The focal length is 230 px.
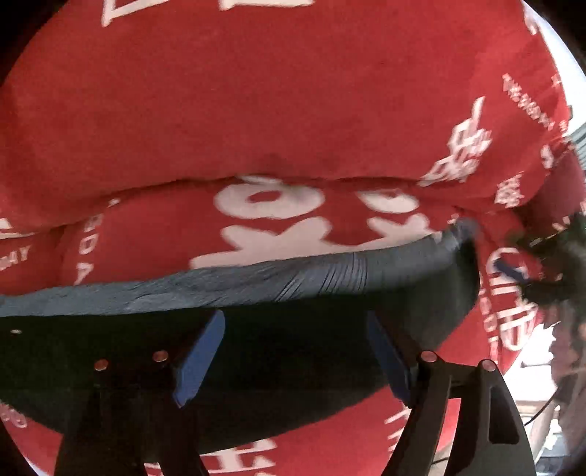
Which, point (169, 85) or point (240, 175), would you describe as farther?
point (240, 175)

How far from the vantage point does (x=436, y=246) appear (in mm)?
275

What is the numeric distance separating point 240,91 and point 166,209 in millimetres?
140

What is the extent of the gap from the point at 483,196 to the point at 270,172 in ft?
1.341

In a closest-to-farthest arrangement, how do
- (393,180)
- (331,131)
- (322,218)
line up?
(331,131), (322,218), (393,180)

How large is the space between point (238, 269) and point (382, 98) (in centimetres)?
20.9

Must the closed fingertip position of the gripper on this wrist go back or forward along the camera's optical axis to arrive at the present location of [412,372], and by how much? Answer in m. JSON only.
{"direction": "back", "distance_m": 0.063}

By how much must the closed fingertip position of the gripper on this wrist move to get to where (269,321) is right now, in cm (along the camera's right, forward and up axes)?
(-2.1, 5.4, -2.7)

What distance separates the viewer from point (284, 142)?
20.3 cm

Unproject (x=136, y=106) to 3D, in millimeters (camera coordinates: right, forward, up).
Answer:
(-132, 124, 119)

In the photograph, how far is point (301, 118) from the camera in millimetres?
177

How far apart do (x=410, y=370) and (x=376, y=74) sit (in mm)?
218

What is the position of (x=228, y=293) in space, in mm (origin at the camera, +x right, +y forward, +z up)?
(-57, 185, -38)

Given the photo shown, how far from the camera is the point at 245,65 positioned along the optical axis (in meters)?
0.124

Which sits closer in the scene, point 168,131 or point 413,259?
point 168,131

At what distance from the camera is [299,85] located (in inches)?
5.80

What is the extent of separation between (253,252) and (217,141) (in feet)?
0.372

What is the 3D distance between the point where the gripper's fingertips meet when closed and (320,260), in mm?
95

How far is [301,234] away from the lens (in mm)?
229

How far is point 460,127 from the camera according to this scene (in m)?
0.206

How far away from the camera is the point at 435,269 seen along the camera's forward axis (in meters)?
0.256

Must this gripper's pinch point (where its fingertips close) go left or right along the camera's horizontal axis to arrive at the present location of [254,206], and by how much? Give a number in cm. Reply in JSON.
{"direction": "left", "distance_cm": 4.3}

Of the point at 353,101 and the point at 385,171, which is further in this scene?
the point at 385,171

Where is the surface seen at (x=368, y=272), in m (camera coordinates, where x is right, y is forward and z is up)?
(0.077, 0.228, -0.024)

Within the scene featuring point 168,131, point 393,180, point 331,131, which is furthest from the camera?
point 393,180

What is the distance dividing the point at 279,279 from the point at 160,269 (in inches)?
4.42

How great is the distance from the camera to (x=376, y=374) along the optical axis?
183 millimetres
